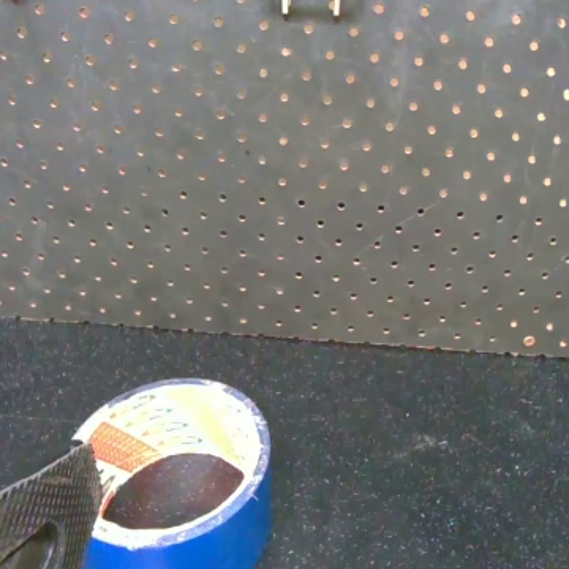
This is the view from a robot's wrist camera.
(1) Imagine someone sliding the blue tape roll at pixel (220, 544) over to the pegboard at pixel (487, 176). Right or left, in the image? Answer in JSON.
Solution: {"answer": "right"}
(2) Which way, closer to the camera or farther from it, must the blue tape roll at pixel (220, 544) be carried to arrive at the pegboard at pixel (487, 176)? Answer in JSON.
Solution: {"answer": "farther"}
